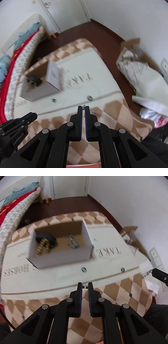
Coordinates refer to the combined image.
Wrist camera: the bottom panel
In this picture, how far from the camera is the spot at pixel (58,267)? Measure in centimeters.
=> 23.7 cm.
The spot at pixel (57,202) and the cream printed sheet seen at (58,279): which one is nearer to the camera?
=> The cream printed sheet seen at (58,279).
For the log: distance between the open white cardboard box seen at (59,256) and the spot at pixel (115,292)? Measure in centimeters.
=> 19.5 cm.
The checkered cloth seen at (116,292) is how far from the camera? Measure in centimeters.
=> 21.5 cm.
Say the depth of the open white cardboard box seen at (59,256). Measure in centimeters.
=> 19.8 cm.
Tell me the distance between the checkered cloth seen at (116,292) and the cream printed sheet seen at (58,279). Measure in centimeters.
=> 18.0 cm.
